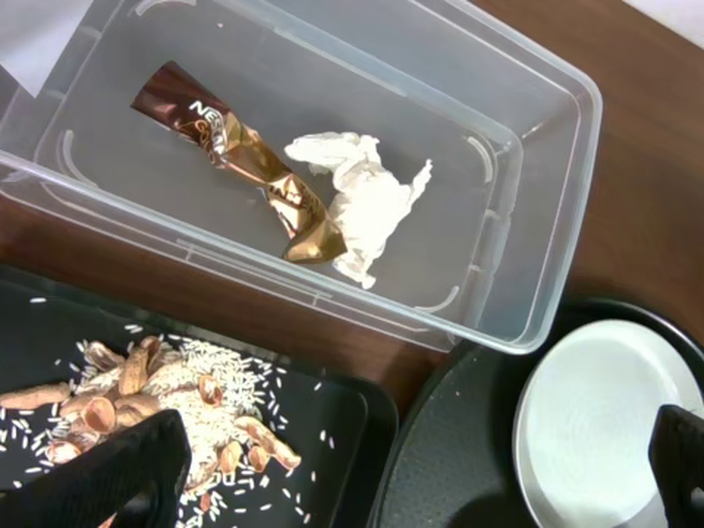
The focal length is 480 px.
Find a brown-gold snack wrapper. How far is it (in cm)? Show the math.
Pixel: (176, 101)
Opposite edges: (151, 77), (333, 257)
Span in pixels = √((333 − 151)² + (257 − 77)²) = 256 px
Real span ≈ 14.6 cm
Distance = focal length × real span / span in pixels = 480 × 14.6 / 256 = 27.4 cm
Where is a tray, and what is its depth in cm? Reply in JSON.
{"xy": [16, 335], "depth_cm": 26.6}
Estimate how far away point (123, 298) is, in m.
0.29
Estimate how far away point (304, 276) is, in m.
0.26
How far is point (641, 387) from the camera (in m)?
0.41
